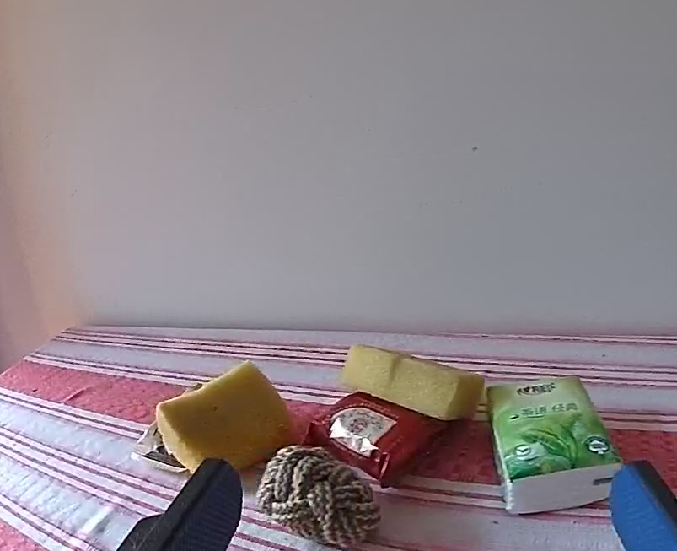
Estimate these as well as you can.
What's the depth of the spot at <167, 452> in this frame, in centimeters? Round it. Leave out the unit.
28
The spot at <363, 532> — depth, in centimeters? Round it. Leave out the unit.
20
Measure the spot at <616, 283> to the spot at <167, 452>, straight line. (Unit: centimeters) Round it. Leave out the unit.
33
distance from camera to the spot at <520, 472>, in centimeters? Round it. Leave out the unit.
20
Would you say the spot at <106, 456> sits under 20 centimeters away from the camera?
nope
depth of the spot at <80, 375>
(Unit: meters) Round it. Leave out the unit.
0.43
